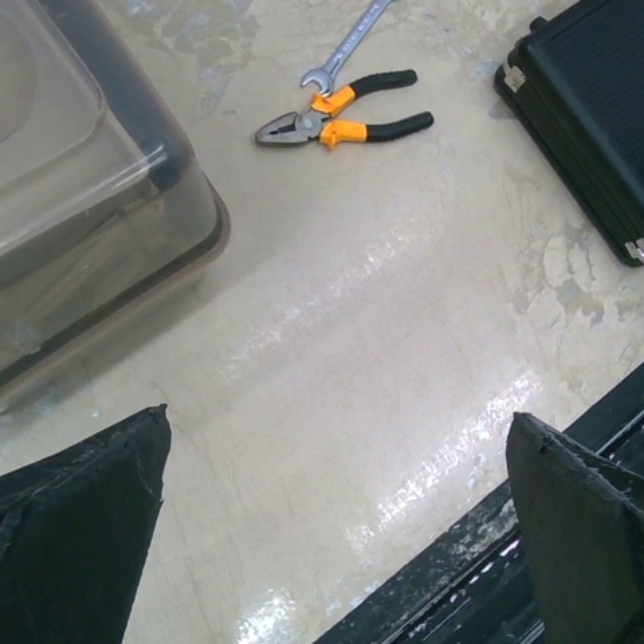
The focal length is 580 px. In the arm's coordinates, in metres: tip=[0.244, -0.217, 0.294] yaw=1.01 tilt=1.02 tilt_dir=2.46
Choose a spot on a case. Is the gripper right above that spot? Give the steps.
Case: at (3, 195)
Spot straight below the gripper: (278, 422)
Offset right in the picture: about -0.112 m
Offset up in the picture: about 0.079 m
Picture right, in the arm's axes = (cos(yaw), sin(yaw)) = (cos(1.01), sin(1.01)) = (0.532, 0.847)
Picture up, in the arm's axes = (-sin(yaw), cos(yaw)) = (-0.847, 0.532)
Move = offset right * picture right + offset up * picture up = -0.112 * (0.532, 0.847) + 0.079 * (-0.847, 0.532) = (-0.126, -0.053) m
New position = tip + move = (0.244, -0.217) + (-0.126, -0.053) = (0.118, -0.270) m
Distance to move = sqrt((-0.126)^2 + (-0.053)^2) = 0.137 m
Lined up (within 0.02 m)? 0.137 >= 0.02, so no
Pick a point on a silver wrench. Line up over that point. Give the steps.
Silver wrench: at (319, 74)
Spot straight below the gripper: (278, 422)
Offset right in the picture: about 0.024 m
Offset up in the picture: about 0.272 m
Picture right, in the arm's axes = (cos(yaw), sin(yaw)) = (cos(1.01), sin(1.01)) = (0.532, 0.847)
Picture up, in the arm's axes = (-sin(yaw), cos(yaw)) = (-0.847, 0.532)
Move = offset right * picture right + offset up * picture up = 0.024 * (0.532, 0.847) + 0.272 * (-0.847, 0.532) = (-0.218, 0.165) m
New position = tip + move = (0.244, -0.217) + (-0.218, 0.165) = (0.026, -0.052) m
Distance to move = sqrt((-0.218)^2 + 0.165^2) = 0.273 m
Lined up before moving (within 0.02 m)? 0.273 >= 0.02, so no
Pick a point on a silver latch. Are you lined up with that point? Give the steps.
Silver latch: at (513, 74)
Spot straight below the gripper: (278, 422)
Offset right in the picture: about 0.174 m
Offset up in the picture: about 0.274 m
Picture right, in the arm's axes = (cos(yaw), sin(yaw)) = (cos(1.01), sin(1.01)) = (0.532, 0.847)
Picture up, in the arm's axes = (-sin(yaw), cos(yaw)) = (-0.847, 0.532)
Move = offset right * picture right + offset up * picture up = 0.174 * (0.532, 0.847) + 0.274 * (-0.847, 0.532) = (-0.140, 0.293) m
New position = tip + move = (0.244, -0.217) + (-0.140, 0.293) = (0.104, 0.076) m
Distance to move = sqrt((-0.140)^2 + 0.293^2) = 0.325 m
Lined up (within 0.02 m)? 0.325 >= 0.02, so no
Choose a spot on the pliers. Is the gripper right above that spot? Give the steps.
Pliers: at (303, 126)
Spot straight below the gripper: (278, 422)
Offset right in the picture: about 0.012 m
Offset up in the picture: about 0.222 m
Picture right, in the arm's axes = (cos(yaw), sin(yaw)) = (cos(1.01), sin(1.01)) = (0.532, 0.847)
Picture up, in the arm's axes = (-sin(yaw), cos(yaw)) = (-0.847, 0.532)
Move = offset right * picture right + offset up * picture up = 0.012 * (0.532, 0.847) + 0.222 * (-0.847, 0.532) = (-0.182, 0.128) m
New position = tip + move = (0.244, -0.217) + (-0.182, 0.128) = (0.062, -0.089) m
Distance to move = sqrt((-0.182)^2 + 0.128^2) = 0.223 m
Lined up (within 0.02 m)? 0.223 >= 0.02, so no
